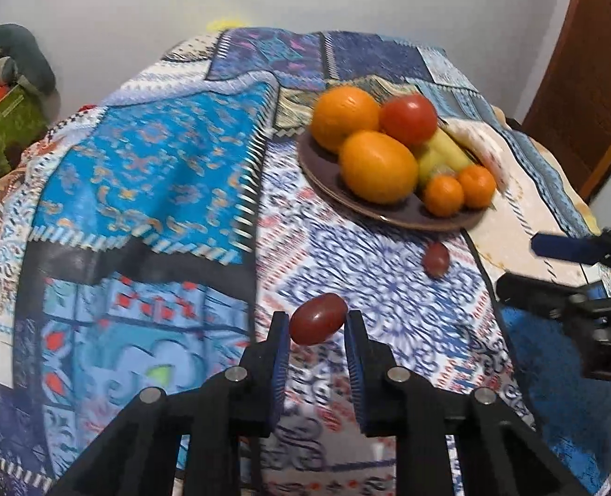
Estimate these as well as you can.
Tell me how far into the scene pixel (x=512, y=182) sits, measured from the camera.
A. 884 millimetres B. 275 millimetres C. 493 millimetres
B

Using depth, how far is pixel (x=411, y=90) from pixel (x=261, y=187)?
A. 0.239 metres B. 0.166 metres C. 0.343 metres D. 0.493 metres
C

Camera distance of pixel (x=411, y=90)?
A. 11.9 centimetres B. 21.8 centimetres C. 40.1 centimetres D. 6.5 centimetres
C

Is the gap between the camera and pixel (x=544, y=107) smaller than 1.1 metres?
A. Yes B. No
B

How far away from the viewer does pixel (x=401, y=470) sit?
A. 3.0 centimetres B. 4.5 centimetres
B

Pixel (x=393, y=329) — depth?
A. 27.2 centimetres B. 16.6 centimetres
B

